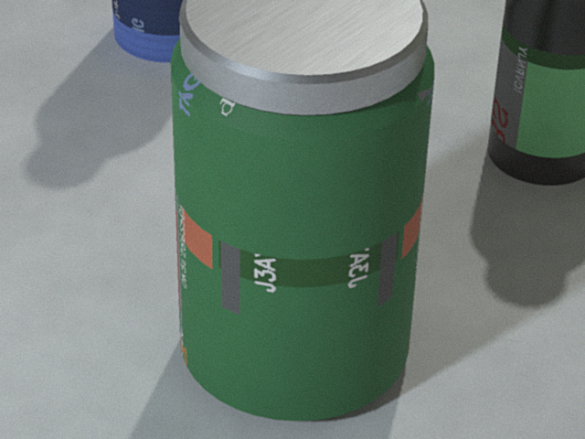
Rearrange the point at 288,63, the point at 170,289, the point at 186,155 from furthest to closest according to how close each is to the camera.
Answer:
the point at 170,289 > the point at 186,155 > the point at 288,63

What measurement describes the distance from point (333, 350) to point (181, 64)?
11.0 cm

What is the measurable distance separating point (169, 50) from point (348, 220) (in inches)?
10.15

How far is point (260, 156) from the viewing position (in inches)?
18.66

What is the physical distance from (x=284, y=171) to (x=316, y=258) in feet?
0.12

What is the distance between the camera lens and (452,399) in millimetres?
562

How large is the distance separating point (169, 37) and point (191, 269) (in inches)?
8.64

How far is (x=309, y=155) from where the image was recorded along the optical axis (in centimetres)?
47.1

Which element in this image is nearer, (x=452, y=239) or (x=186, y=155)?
(x=186, y=155)

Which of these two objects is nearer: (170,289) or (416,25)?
(416,25)

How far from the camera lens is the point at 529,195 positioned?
656 mm

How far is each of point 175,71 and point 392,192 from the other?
0.08 meters

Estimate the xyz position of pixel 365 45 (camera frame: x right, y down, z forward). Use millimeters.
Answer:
(22, -53, 472)

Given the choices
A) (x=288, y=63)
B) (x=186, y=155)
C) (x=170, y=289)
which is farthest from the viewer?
(x=170, y=289)

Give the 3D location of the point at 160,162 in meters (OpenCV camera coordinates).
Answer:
(-0.057, -0.025, 0.669)

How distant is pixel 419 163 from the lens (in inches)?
19.80

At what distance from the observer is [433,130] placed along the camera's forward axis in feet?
2.27

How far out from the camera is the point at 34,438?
0.54 m

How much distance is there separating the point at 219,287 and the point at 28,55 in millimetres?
257

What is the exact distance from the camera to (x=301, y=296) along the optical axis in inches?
19.97

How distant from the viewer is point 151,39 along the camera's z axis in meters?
0.72

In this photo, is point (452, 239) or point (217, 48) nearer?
point (217, 48)

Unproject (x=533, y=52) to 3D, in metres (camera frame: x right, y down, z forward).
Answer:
(0.097, -0.067, 0.624)
